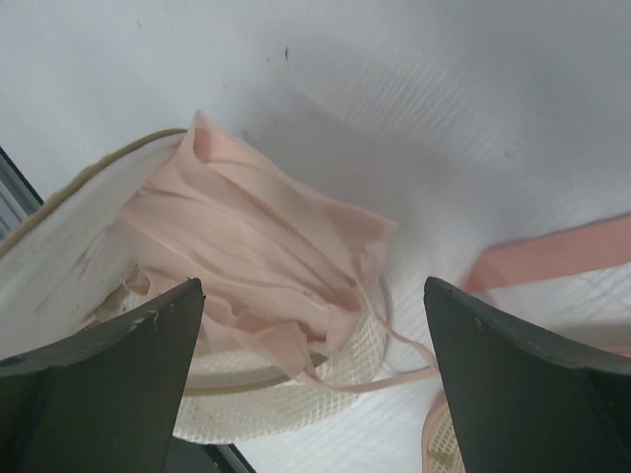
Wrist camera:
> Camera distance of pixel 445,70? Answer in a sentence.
Pixel 445,70 has a depth from the camera of 7.3 in.
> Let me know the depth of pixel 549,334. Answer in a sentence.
The estimated depth of pixel 549,334 from the camera is 3.5 in.
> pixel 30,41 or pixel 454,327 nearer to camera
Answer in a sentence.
Of pixel 30,41 and pixel 454,327, the one in front from the camera's view is pixel 454,327.
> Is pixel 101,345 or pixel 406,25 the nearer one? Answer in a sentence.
Of pixel 101,345 and pixel 406,25, the camera is closer to pixel 101,345.
